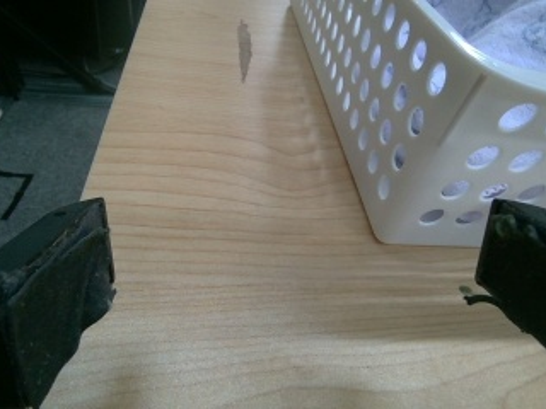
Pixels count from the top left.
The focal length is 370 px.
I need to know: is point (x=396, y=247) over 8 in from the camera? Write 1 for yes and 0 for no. 0
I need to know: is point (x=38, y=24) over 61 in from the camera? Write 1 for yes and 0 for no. 0
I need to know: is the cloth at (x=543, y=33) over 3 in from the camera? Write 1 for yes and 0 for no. 1
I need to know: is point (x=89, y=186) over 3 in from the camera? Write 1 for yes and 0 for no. 1
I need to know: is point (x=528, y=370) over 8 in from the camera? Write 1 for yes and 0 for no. 0
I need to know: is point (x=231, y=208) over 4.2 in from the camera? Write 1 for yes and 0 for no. 1
